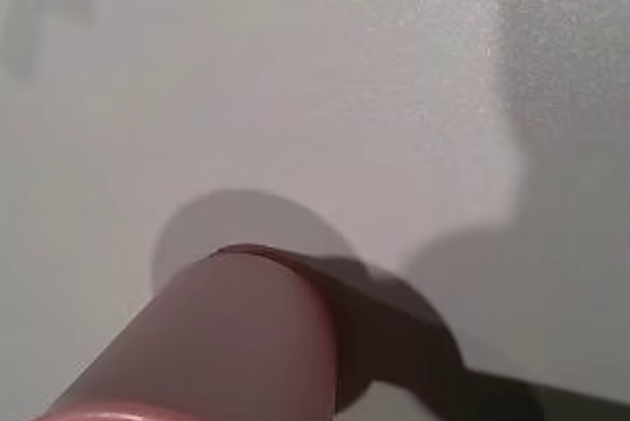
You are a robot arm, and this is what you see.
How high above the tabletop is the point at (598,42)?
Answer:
Approximately 0.0 centimeters.
